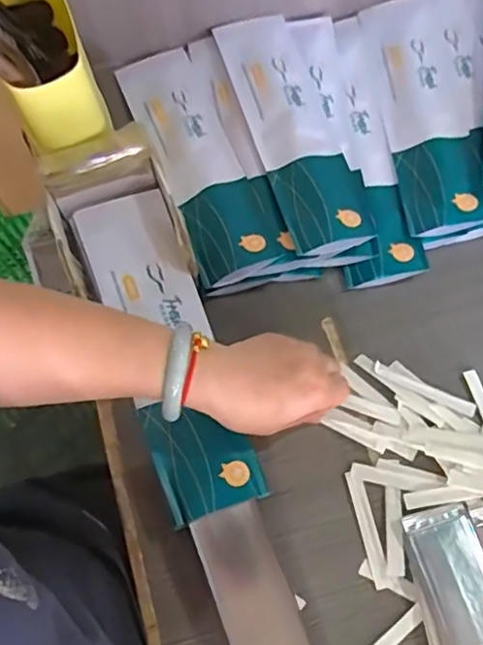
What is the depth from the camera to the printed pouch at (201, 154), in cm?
54.8
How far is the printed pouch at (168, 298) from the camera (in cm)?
47.7
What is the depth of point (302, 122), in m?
0.532
